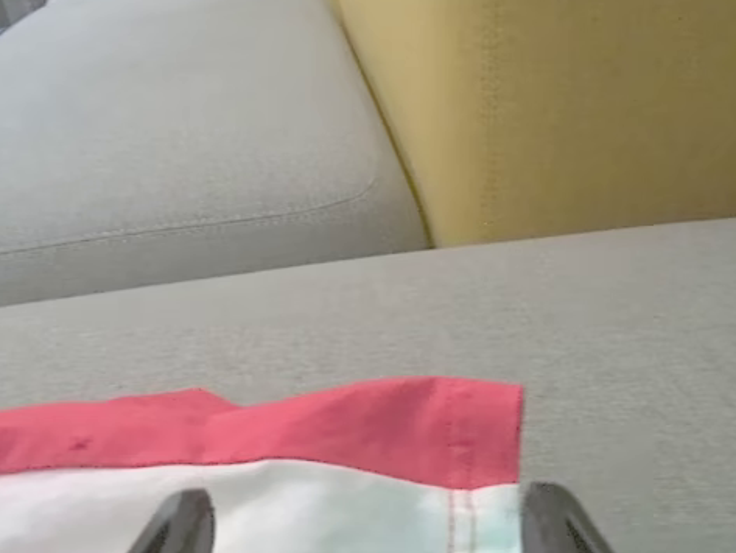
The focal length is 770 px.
> Estimate the camera's range to the surface at <227, 264>.
A: 174.2 cm
B: 297.9 cm
C: 59.5 cm
D: 101.8 cm
C
> Check whether the distance from the camera to the surface at <114, 251> exceeds 80 cm.
A: No
B: Yes
A
> Determine whether the surface at <657, 549> is positioned farther from the camera than the surface at <665, 245>.
A: No
B: Yes
A
> Which is the more distant of the surface at <199, 14> and the surface at <178, 516>?
A: the surface at <199, 14>
B: the surface at <178, 516>
A
> Give me the range from the camera to the surface at <500, 503>.
A: 18.0 cm
B: 11.1 cm
A
